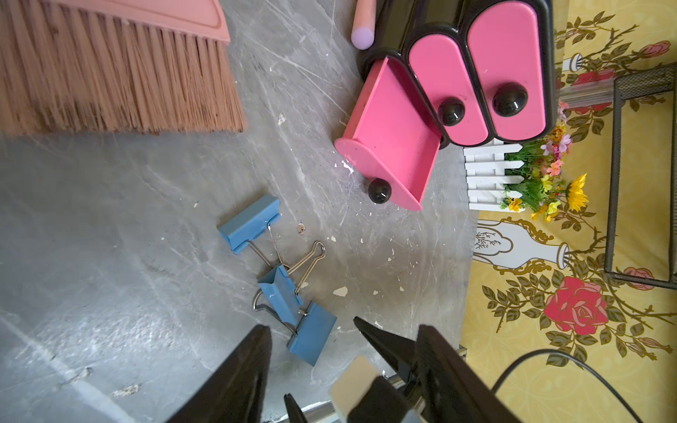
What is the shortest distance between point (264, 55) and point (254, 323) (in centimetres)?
22.9

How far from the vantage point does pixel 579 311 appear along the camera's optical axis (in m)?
0.574

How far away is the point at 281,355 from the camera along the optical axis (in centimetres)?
24.3

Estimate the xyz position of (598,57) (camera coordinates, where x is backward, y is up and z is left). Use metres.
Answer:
(-0.580, 0.343, -0.640)

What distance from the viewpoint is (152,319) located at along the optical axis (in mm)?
165

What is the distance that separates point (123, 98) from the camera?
0.140m

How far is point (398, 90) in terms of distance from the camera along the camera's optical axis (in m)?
0.337

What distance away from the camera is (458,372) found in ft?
0.221

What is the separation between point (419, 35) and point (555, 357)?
765 millimetres

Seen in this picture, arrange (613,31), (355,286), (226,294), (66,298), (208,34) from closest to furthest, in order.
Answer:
(66,298) < (208,34) < (226,294) < (355,286) < (613,31)

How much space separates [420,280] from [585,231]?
0.497 meters

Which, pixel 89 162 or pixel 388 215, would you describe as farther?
pixel 388 215

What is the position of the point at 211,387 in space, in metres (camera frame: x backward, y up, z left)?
(-0.067, -0.048, 0.037)

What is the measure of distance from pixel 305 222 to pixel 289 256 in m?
0.038

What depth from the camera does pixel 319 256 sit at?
27.2 cm

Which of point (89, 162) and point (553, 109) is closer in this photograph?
point (89, 162)

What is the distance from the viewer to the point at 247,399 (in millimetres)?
83

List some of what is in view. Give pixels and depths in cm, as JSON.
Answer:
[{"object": "pink hand brush", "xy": [110, 73], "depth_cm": 13.6}]
